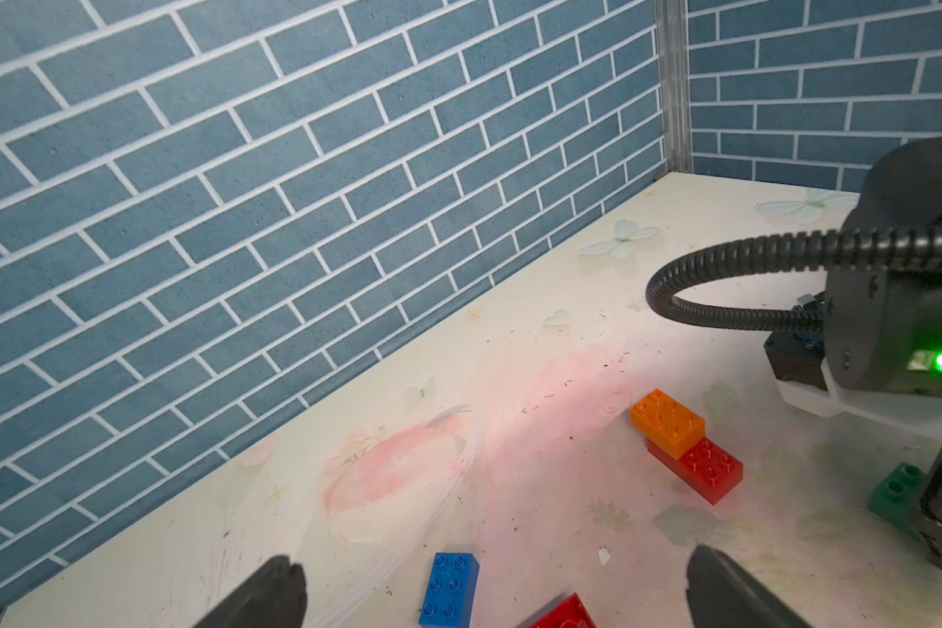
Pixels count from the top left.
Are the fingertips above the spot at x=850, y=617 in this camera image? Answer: yes
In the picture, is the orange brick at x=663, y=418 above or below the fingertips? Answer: above
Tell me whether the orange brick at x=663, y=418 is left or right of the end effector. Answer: right
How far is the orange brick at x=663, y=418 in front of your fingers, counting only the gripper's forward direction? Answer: about 19.3 cm
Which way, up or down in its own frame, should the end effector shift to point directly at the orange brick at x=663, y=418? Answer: down
